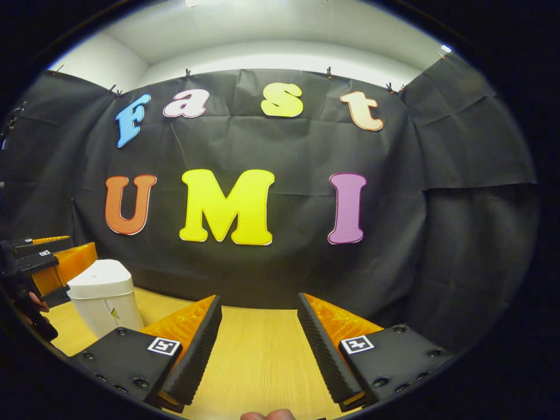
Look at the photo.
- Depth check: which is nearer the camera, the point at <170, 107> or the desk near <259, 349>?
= desk near <259, 349>
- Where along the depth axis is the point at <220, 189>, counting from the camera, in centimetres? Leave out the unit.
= 64.0
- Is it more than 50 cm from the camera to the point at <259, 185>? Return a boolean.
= true
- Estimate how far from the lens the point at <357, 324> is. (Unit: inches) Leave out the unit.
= 3.5
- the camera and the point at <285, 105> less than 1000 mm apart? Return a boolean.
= true
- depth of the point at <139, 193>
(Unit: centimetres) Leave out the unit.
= 60.1
